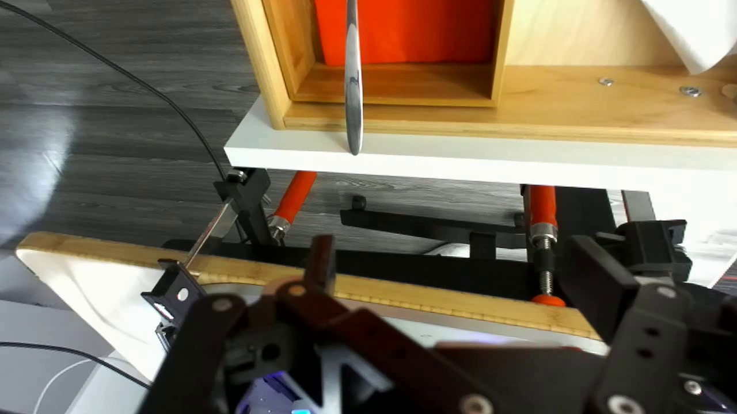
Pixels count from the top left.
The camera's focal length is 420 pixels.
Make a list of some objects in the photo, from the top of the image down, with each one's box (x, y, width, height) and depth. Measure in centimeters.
red cloth: [315, 0, 178, 66], 31.7 cm
wooden box: [231, 0, 506, 147], 31.7 cm
wooden board: [231, 0, 60, 129], 26.6 cm
wooden board: [263, 0, 53, 99], 30.1 cm
wooden board: [294, 63, 201, 43], 30.9 cm
wooden board: [284, 66, 453, 81], 28.0 cm
red handled clamp: [268, 171, 49, 69], 43.4 cm
red handled clamp: [528, 185, 37, 121], 34.6 cm
wooden board: [17, 232, 582, 107], 32.0 cm

